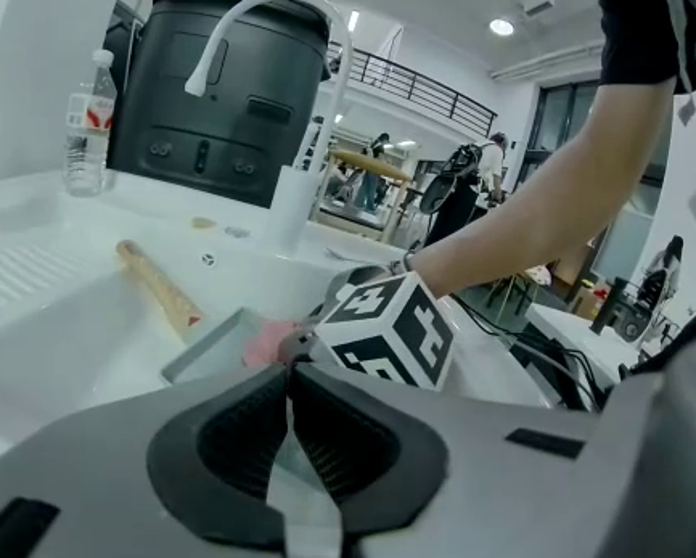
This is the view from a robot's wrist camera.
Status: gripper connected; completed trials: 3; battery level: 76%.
How far apart are pixel column 323, row 346 and pixel column 306, row 270 in real space, point to point? Answer in millimetres. Answer in JSON.
Answer: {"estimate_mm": 170}
Measure the pale wooden handle seen at column 158, row 288 to pixel column 317, row 213, straight line. Answer in millimetres. Answer in JSON.
Answer: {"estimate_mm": 881}
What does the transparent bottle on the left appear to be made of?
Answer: Clear plastic
Please compute the straight-line distance between pixel column 351, row 304 and the white curved tap seen at column 216, row 45. Answer in millimetres. Answer in JSON.
Answer: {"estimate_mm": 382}
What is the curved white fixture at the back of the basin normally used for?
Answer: Dispensing water
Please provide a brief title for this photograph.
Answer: Gripper at Work in a Bright Indoor Space
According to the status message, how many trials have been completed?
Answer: The status message reports that 3 trials have been completed.
